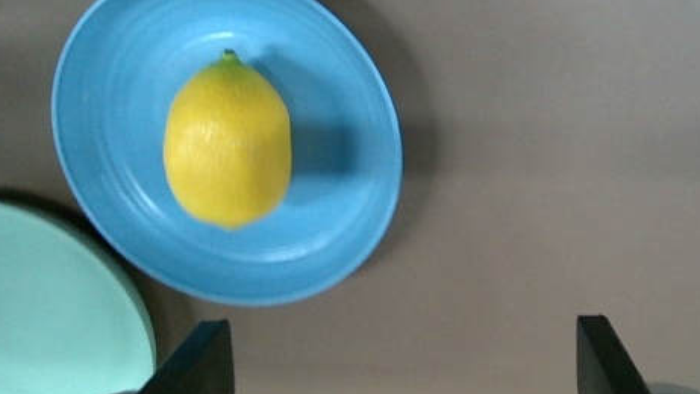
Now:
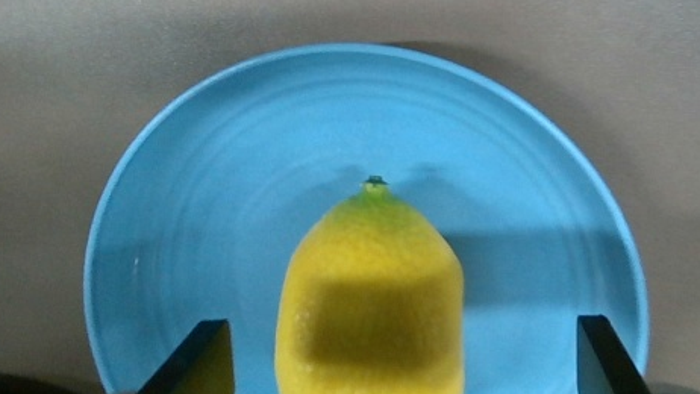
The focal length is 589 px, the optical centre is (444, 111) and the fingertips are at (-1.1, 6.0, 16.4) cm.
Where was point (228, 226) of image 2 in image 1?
[146, 86]
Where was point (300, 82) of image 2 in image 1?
out of view
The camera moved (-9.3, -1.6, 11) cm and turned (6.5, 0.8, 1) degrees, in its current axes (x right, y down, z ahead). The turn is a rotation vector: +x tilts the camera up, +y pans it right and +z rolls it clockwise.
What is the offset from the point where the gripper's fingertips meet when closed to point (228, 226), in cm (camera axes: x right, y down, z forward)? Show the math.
Same point in image 1: (146, 86)
Lens distortion: small
Corrected for the turn = (146, 86) rotated by (-6.5, -0.8, -1) degrees = (135, 158)
Shift in x = 135 - 228 = -93 px
Pixels from centre = 135 - 444 = -309 px
Depth = (focal length * move right - pixels from centre * move ahead) / shift = (589 * (-9.3) - (-309) * 11) / (-93) = (-5477.7 - (-3399)) / (-93) = -2078.7 / (-93) = 22.4 cm
Right of the camera = (x - centre x) * depth / focal length = (228 - 444) * 22.4 / 589 = -8.2 cm
Down from the camera = (y - centre y) * depth / focal length = (226 - 111) * 22.4 / 589 = 4.4 cm
From the fingertips = (right, down, depth) - fingertips = (-8.2, 4.4, 22.4) - (-1.1, 6.0, 16.4) = (-7.1, -1.6, 6.0) cm
Would closing now pinch that exact spot? no
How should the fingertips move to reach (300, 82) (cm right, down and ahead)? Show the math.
Same point in image 1: out of view, so can't triangulate
Estimated depth: about 19.7 cm
Right of the camera = (x - centre x) * depth / focal length = (300 - 444) * 19.7 / 589 = -4.8 cm
Down from the camera = (y - centre y) * depth / focal length = (82 - 111) * 19.7 / 589 = -1.0 cm
From the fingertips = (right, down, depth) - fingertips = (-4.8, -1.0, 19.7) - (-1.1, 6.0, 16.4) = (-3.7, -7.0, 3.3) cm
Would closing now pinch that exact spot? no
